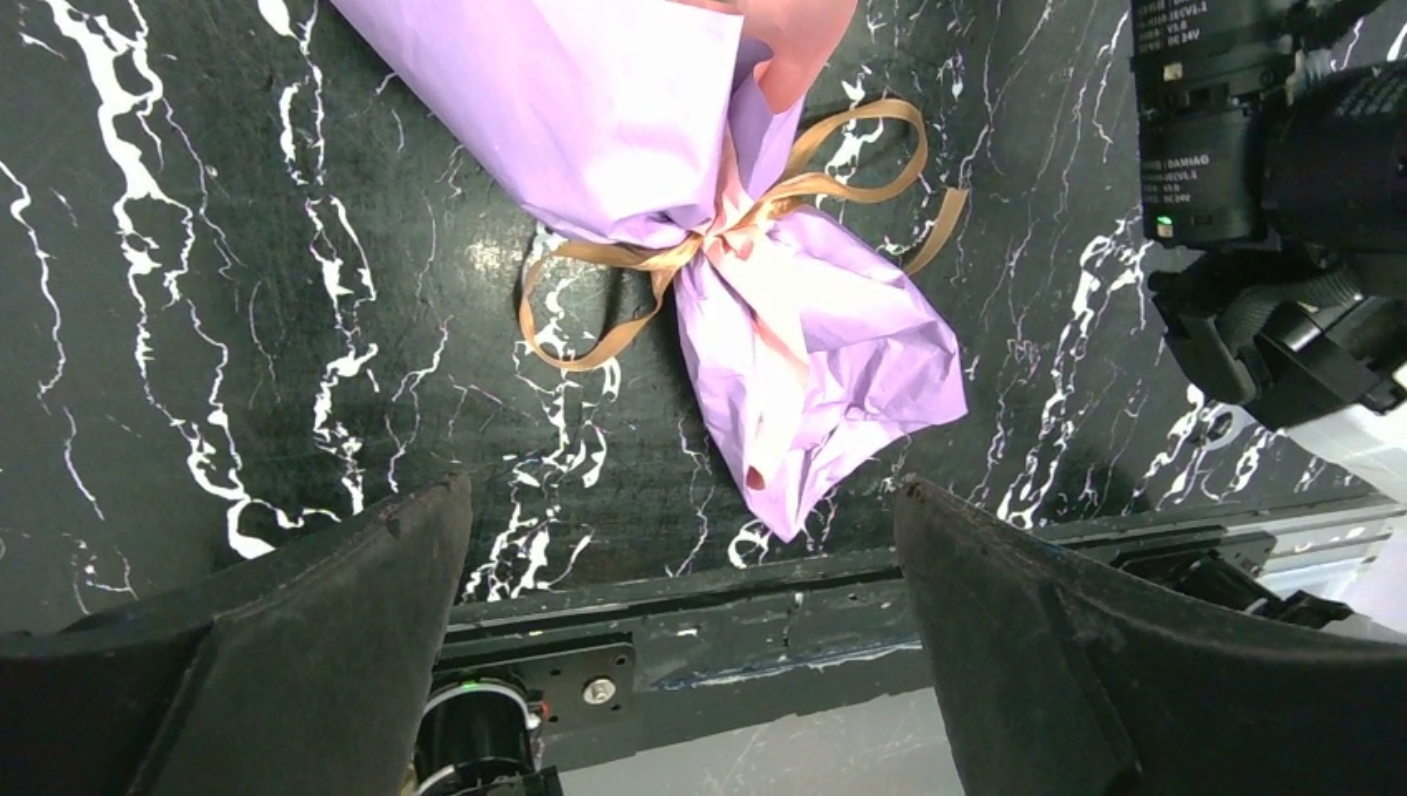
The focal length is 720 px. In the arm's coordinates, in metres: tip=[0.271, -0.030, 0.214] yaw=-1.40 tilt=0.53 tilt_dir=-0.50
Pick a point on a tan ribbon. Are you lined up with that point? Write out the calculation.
Tan ribbon: pixel (798, 186)
Going straight down, the gripper lands at: (530, 257)
Gap right in the picture ~ 0.099 m
Gap up in the picture ~ 0.033 m
Picture right, in the arm's axes = (cos(yaw), sin(yaw)) = (cos(-1.40), sin(-1.40)) = (0.170, -0.985)
Picture up, in the arm's axes = (-sin(yaw), cos(yaw)) = (0.985, 0.170)
Move = gap right * picture right + gap up * picture up = 0.099 * (0.170, -0.985) + 0.033 * (0.985, 0.170) = (0.049, -0.092) m
Goal = tip + move = (0.271, -0.030) + (0.049, -0.092) = (0.320, -0.122) m
Distance to move = sqrt(0.049**2 + (-0.092)**2) = 0.104 m
Lined up (within 0.02 m)? 0.104 >= 0.02, so no
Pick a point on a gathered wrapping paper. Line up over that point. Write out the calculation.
Gathered wrapping paper: pixel (618, 103)
Going straight down, the gripper lands at: (530, 257)
Gap right in the picture ~ 0.018 m
Gap up in the picture ~ 0.067 m
Picture right, in the arm's axes = (cos(yaw), sin(yaw)) = (cos(-1.40), sin(-1.40)) = (0.170, -0.985)
Picture up, in the arm's axes = (-sin(yaw), cos(yaw)) = (0.985, 0.170)
Move = gap right * picture right + gap up * picture up = 0.018 * (0.170, -0.985) + 0.067 * (0.985, 0.170) = (0.069, -0.006) m
Goal = tip + move = (0.271, -0.030) + (0.069, -0.006) = (0.340, -0.036) m
Distance to move = sqrt(0.069**2 + (-0.006)**2) = 0.069 m
Lined up before moving (within 0.02 m)? 0.069 >= 0.02, so no
